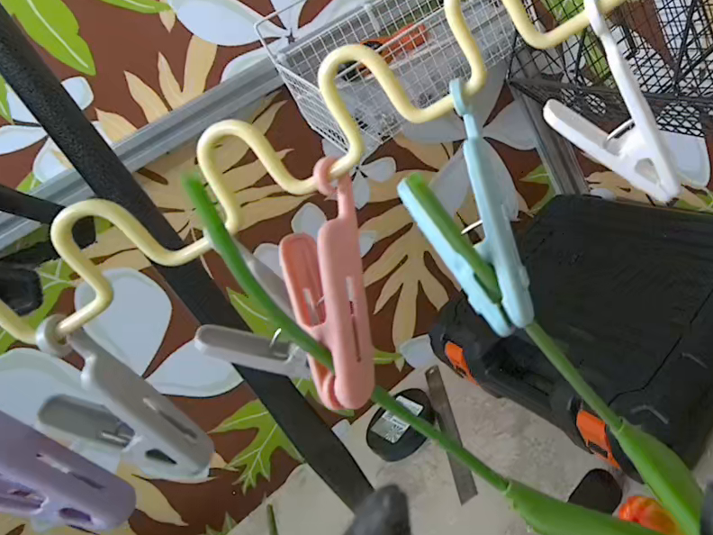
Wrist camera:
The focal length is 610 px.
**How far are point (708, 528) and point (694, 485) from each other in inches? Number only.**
4.9

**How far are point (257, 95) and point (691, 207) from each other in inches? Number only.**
20.7

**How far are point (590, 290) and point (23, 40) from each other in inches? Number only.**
20.5

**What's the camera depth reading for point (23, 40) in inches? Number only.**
12.1

